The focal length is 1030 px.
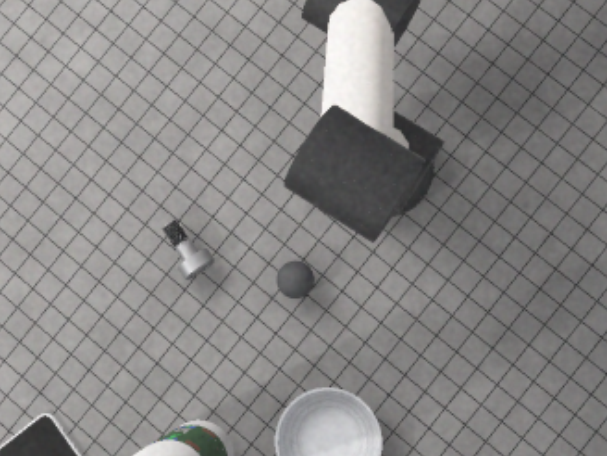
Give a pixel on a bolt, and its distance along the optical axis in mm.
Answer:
[187,251], 1086 mm

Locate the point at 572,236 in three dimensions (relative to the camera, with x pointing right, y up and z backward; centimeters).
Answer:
(28.2, -0.8, -108.1)

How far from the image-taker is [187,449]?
93.7 centimetres

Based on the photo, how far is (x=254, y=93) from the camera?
112.0cm

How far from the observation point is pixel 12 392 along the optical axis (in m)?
1.12

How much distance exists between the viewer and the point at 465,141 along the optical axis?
1097 millimetres

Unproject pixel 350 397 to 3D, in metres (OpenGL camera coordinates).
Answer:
(0.048, -0.174, -1.067)

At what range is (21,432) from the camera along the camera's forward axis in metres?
1.11

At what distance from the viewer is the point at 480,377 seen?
3.545 feet

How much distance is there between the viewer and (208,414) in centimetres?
110.2

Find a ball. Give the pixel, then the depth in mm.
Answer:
(295, 278), 1063 mm

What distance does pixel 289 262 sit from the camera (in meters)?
1.08

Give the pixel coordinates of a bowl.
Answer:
[328,442]
